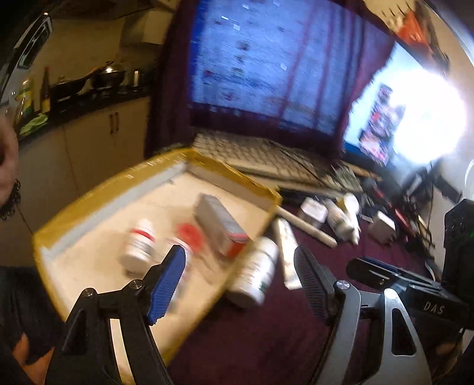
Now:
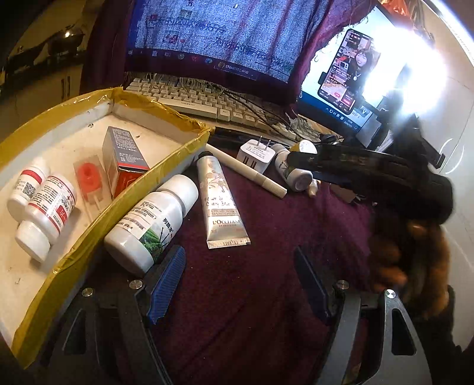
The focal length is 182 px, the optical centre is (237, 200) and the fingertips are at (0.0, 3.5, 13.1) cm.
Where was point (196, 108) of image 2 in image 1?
[260, 169]
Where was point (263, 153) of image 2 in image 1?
[319, 213]
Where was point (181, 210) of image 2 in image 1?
[273, 264]
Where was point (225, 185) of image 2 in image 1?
[294, 242]
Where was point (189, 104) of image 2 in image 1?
[254, 164]
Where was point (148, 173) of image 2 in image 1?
[250, 241]
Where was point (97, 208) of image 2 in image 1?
[205, 262]
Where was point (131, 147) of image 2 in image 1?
[229, 217]
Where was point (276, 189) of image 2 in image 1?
[329, 242]
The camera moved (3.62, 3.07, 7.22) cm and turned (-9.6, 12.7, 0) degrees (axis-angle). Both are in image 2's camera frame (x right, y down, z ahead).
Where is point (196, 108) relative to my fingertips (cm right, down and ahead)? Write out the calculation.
Same point in image 1: (260, 169)
Lens distortion: too large to triangulate
Estimated depth: about 26.7 cm
Right of the camera: about -6.8 cm
Down from the camera: about -15.1 cm
From the fingertips = (right, down, depth) - fingertips = (-6.8, -15.1, 26.7) - (0.0, 3.5, 13.1) = (-6.8, -18.6, 13.6) cm
Between the fingers? no
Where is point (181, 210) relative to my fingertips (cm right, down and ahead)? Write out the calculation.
Same point in image 1: (273, 264)
Lens distortion: too large to triangulate
Estimated depth: about 12.4 cm
Right of the camera: about -4.0 cm
Down from the camera: about 0.7 cm
From the fingertips = (right, down, depth) - fingertips = (-4.0, 0.7, 12.4) - (0.0, 3.5, 13.1) = (-4.0, -2.8, -0.7) cm
Between the fingers? no
